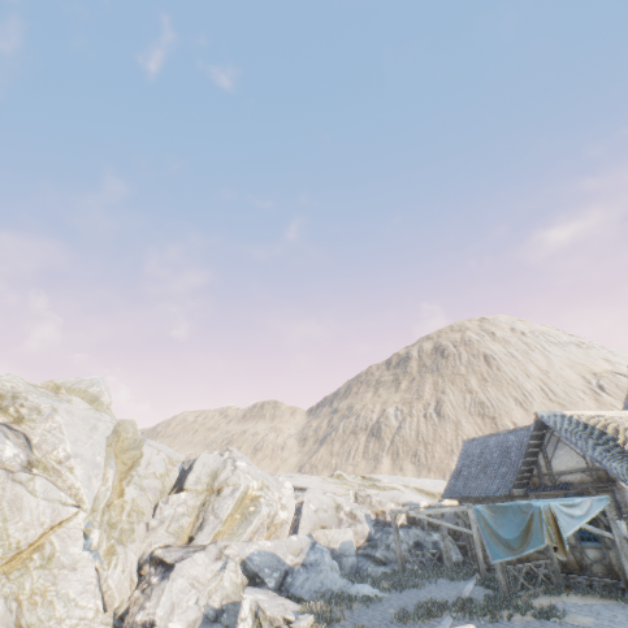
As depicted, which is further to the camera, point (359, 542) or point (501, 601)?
point (359, 542)

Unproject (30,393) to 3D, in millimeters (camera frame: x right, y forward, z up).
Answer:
(-15813, 22392, -4473)

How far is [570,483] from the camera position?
1707cm

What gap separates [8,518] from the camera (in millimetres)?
16309

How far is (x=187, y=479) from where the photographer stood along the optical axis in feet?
79.8

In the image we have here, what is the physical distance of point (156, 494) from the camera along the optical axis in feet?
77.8

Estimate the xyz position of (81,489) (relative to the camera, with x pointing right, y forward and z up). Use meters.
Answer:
(-11.08, 19.14, -8.38)

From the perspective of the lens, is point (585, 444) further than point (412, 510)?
No

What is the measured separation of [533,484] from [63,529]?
2062cm

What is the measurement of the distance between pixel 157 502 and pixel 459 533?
18.1 m

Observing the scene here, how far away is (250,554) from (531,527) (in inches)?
488

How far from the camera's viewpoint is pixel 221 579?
59.7ft

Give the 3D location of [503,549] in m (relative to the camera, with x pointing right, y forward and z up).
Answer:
(6.74, 15.07, -8.45)

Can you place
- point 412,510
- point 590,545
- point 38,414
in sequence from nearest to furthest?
point 590,545
point 412,510
point 38,414

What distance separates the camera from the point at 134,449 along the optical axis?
2566 centimetres

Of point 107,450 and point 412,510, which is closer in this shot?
point 412,510

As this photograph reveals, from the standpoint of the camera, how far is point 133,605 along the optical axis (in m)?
17.2

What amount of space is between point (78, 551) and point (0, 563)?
287cm

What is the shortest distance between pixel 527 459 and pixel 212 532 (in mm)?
15147

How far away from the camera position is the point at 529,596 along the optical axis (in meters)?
14.9

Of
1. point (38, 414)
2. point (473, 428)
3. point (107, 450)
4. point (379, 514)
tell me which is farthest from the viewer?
point (473, 428)

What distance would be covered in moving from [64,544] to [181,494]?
678 centimetres

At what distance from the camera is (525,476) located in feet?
61.0
